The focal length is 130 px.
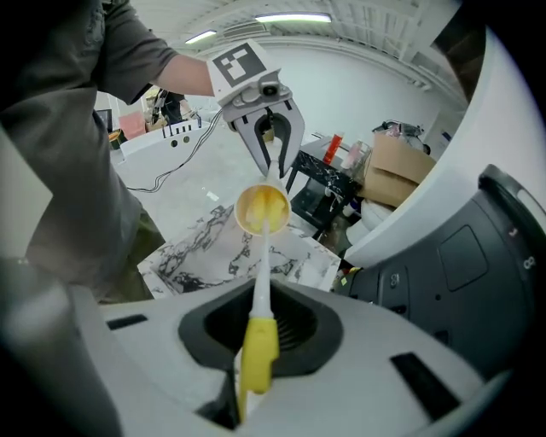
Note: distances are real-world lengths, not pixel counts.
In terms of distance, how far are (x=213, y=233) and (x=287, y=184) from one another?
2.544 feet

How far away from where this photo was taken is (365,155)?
2.885 feet

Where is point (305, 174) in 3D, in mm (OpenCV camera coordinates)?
(275, -317, 877)

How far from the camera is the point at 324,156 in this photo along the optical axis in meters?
0.78

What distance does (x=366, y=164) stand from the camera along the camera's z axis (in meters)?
0.78

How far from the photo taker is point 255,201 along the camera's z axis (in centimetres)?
16.9

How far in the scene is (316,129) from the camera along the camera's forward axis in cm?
258.4

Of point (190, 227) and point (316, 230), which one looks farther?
point (316, 230)

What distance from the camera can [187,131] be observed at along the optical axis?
140.2 cm

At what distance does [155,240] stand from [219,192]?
1.23m

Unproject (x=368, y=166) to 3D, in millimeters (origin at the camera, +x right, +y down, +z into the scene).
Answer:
(693, -360, 710)

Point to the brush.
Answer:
(257,337)

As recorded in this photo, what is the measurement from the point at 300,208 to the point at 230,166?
56.03 inches

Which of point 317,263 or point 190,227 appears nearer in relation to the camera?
point 190,227

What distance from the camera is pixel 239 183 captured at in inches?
67.84

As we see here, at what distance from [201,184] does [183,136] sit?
2.420 feet

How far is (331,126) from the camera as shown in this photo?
92.51 inches

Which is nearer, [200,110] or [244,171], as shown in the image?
[244,171]

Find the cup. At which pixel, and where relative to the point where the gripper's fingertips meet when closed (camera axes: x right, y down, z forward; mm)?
(262, 207), offset (0, -67, 59)
